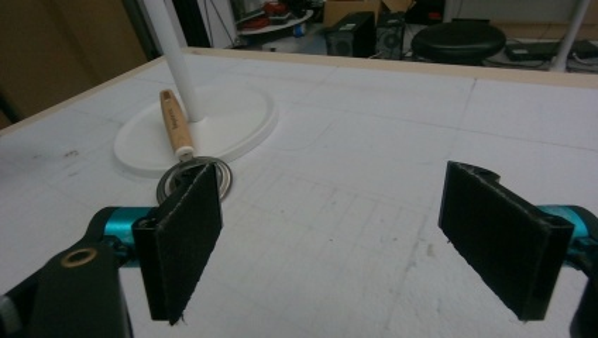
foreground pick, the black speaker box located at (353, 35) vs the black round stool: The black round stool.
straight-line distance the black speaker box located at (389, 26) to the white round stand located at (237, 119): 159.6 centimetres.
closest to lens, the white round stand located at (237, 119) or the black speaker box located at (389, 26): The white round stand.
